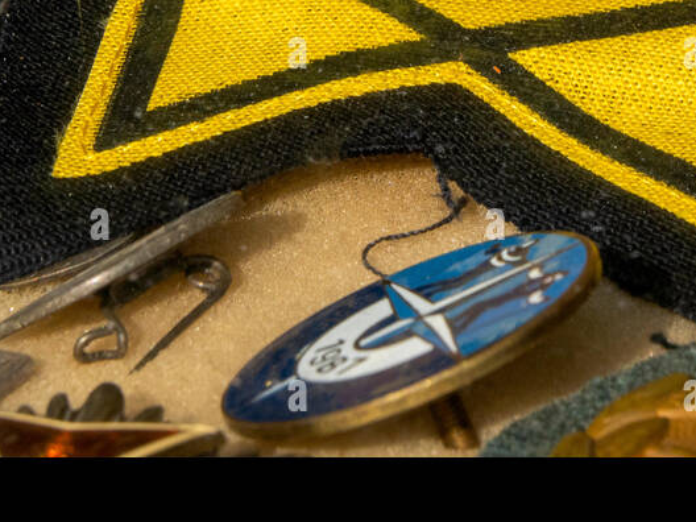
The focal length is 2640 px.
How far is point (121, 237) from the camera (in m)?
0.16
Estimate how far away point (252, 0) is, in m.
0.17
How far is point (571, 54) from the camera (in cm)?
16.7
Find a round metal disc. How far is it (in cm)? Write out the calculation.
Pixel: (411, 336)
Edges: (227, 415), (597, 251)
Apparent span = √((597 - 227)² + (415 - 251)²) = 405 px
Real span ≈ 2.3 cm
Distance = focal length · real span / apparent span = 2640 · 2.3 / 405 = 15.0 cm
